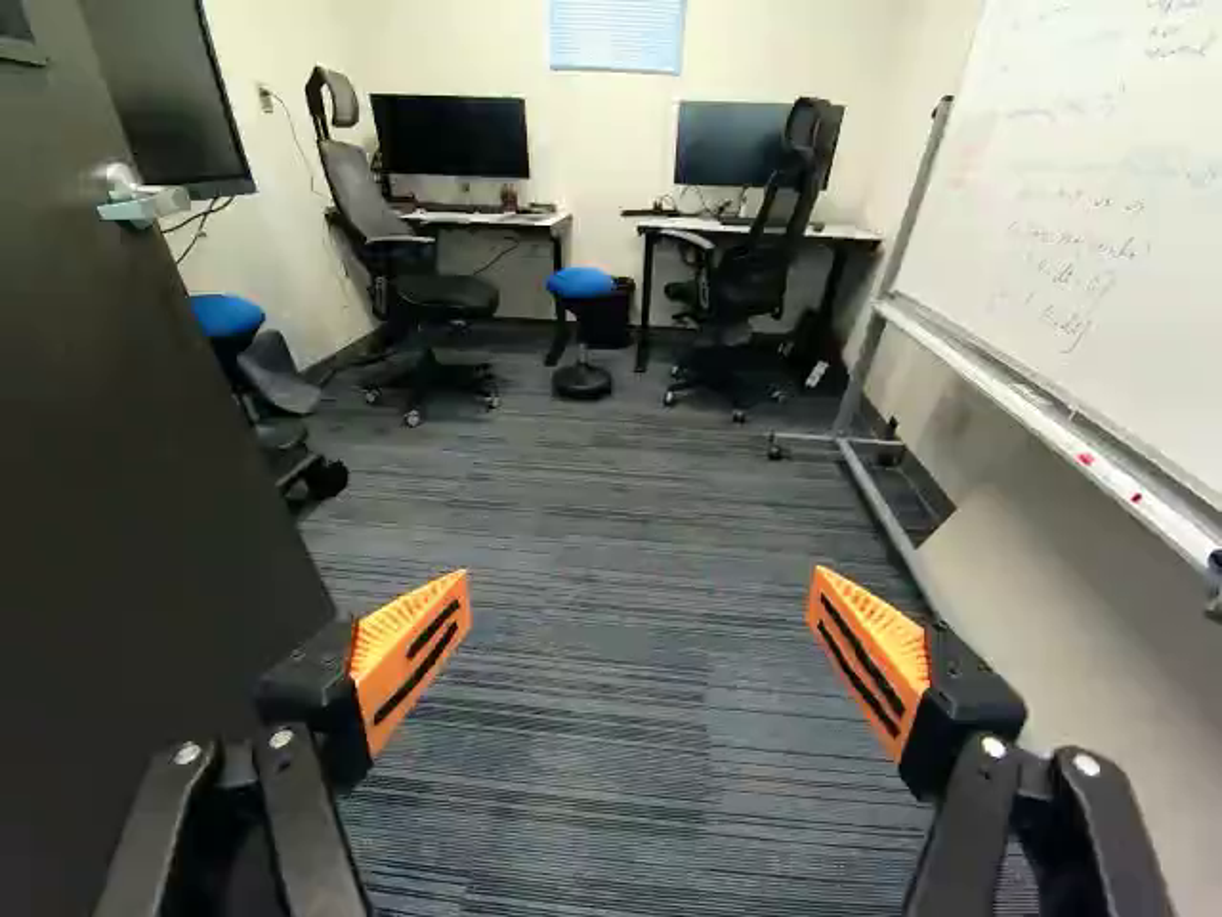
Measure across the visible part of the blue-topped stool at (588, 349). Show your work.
Real size ~ 62.4 cm
Endpoints: (587, 400), (590, 268)
Size in the image = sqrt((590 - 587)**2 + (400 - 268)**2) = 132 px
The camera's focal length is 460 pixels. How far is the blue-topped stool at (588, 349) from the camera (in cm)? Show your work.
Distance from the camera = focal length * real size / size in the image = 460 * 62.4 / 132 = 217.5 cm
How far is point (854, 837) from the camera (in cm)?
88.4
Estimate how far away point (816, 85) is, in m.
2.329
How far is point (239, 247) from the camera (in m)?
1.931
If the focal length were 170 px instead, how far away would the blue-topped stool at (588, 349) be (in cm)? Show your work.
Distance from the camera = focal length * real size / size in the image = 170 * 62.4 / 132 = 80.4 cm
